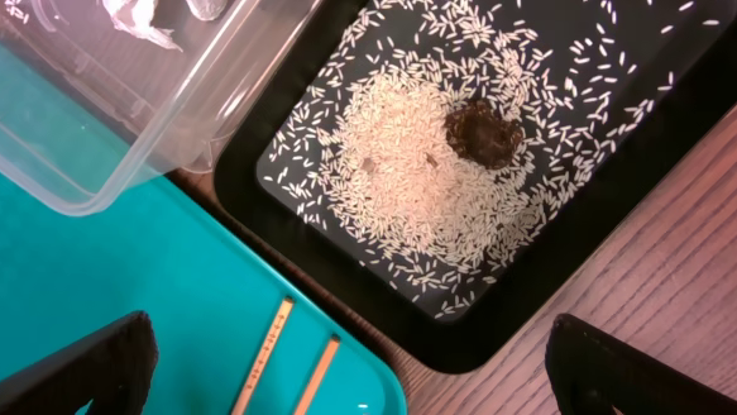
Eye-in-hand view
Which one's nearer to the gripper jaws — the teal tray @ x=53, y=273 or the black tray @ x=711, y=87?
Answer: Considering the teal tray @ x=53, y=273 and the black tray @ x=711, y=87, the one nearest the gripper tips turns out to be the black tray.
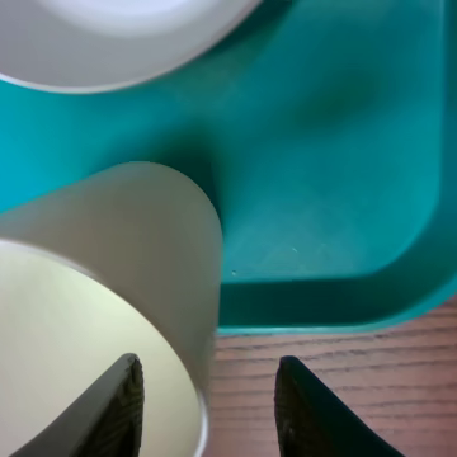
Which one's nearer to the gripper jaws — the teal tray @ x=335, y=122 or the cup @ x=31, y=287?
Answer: Considering the teal tray @ x=335, y=122 and the cup @ x=31, y=287, the one nearest the gripper tips turns out to be the cup.
